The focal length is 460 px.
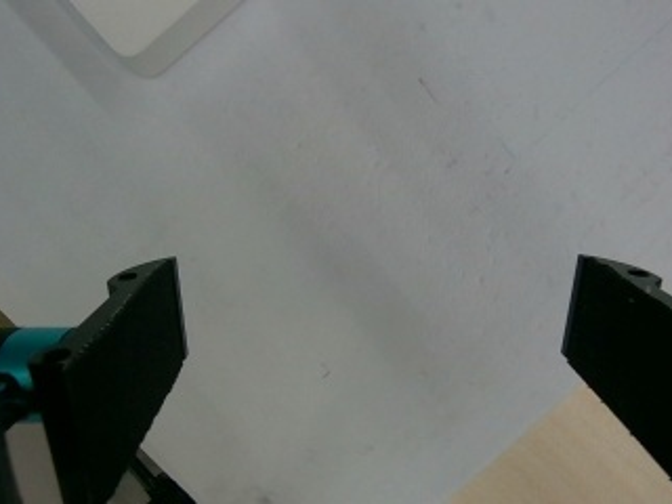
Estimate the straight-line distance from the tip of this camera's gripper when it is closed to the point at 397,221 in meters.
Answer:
0.129

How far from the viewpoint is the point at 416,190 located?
236mm

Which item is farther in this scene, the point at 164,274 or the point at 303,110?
the point at 303,110

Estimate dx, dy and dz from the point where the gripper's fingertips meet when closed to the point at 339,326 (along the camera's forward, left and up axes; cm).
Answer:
(12.6, 0.4, -3.0)

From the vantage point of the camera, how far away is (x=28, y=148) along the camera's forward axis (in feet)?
0.714

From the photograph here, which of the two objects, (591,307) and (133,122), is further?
(133,122)

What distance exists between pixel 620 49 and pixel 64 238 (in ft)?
0.986

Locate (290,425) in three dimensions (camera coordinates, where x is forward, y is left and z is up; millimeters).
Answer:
(241, 24, -92)

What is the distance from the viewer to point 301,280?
0.235 meters

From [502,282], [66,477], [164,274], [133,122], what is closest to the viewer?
[66,477]

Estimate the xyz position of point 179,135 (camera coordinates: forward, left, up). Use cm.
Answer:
(22.3, 7.8, 5.8)

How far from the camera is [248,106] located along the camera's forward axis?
22.5cm

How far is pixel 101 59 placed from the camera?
8.55 inches

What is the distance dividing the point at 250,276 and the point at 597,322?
0.170 metres

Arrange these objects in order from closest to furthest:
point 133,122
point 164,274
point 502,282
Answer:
point 164,274
point 133,122
point 502,282

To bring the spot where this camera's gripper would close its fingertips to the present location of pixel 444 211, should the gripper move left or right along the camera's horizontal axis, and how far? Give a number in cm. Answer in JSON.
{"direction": "right", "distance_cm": 5.0}

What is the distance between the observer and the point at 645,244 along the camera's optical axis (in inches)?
9.84

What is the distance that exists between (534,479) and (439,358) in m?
0.107

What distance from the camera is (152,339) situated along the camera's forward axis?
3.34 inches

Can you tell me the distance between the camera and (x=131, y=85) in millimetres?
219

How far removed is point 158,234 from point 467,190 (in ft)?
0.523

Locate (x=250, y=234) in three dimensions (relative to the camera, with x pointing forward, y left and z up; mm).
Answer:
(231, 43, 9)

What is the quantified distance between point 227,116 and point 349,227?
8.2 cm

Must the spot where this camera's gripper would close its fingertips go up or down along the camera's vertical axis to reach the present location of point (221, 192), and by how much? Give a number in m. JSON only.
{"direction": "up", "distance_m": 0.039}

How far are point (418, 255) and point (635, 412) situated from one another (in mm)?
160

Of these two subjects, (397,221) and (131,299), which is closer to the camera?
(131,299)

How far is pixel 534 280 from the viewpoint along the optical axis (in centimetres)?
24.6
